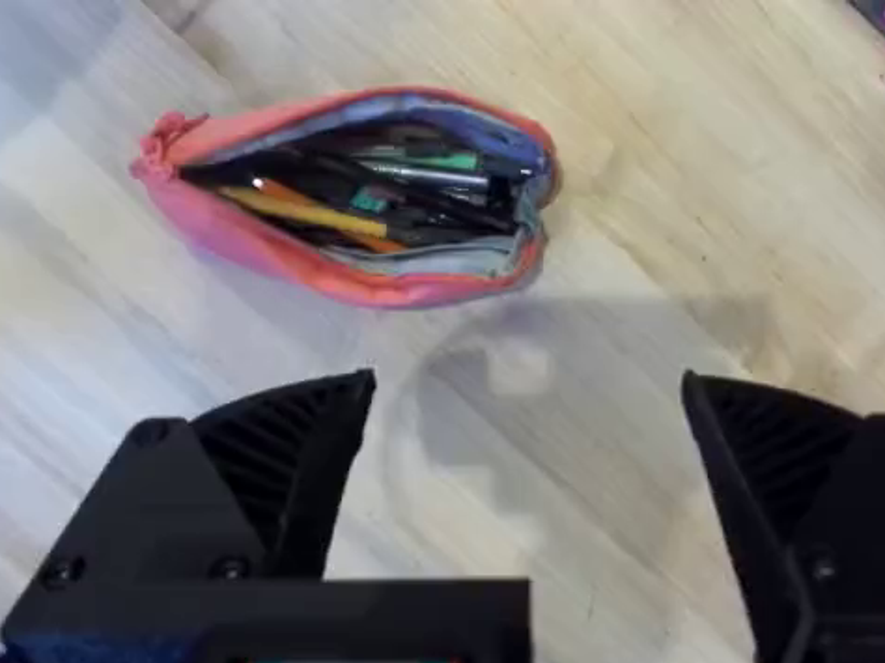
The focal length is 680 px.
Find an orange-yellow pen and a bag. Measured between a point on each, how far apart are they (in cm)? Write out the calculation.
Orange-yellow pen: at (305, 211), depth ~ 37.6 cm
Bag: at (355, 187), depth ~ 38.9 cm
Difference in the image plane ~ 2.9 cm
Depth difference = 38.9 - 37.6 = 1.3 cm
Straight-line distance = sqrt(difference in the image plane**2 + depth difference**2) = sqrt(2.9**2 + 1.3**2) = 3.2 cm
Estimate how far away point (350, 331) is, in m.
0.43
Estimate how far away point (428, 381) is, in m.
0.43
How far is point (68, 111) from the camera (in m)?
0.41
